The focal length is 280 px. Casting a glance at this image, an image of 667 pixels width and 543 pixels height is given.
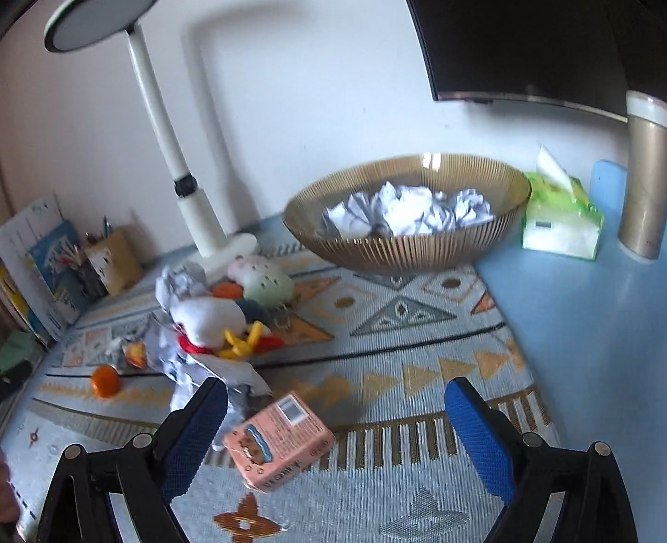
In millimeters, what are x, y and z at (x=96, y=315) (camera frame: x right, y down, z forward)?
(-487, 74, 425)

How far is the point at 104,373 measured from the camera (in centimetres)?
21.7

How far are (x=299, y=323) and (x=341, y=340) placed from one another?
0.159ft

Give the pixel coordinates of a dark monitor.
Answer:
(537, 35)

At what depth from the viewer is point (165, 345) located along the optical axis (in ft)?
0.647

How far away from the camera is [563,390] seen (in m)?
0.128

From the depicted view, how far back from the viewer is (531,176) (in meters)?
0.259

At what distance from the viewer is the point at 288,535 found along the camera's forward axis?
0.335ft

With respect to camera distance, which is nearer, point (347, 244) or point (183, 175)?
point (347, 244)

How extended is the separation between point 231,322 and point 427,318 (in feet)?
0.505

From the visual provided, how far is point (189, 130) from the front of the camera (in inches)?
15.24

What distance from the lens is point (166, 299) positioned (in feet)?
0.912

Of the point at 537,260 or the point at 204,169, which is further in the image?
the point at 204,169

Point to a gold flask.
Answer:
(645, 178)

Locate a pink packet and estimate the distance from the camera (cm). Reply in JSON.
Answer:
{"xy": [278, 440], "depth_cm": 13.9}

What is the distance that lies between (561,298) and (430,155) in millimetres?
275

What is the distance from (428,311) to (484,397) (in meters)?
0.092

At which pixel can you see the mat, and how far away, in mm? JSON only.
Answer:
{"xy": [404, 343], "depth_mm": 205}

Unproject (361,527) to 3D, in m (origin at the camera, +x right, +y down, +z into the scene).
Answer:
(0.015, 0.131, 0.101)

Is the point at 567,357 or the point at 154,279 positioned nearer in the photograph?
the point at 567,357

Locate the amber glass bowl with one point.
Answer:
(406, 251)

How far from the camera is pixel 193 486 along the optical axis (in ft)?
0.439

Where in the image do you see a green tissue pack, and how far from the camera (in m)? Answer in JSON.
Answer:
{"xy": [560, 219], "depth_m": 0.224}
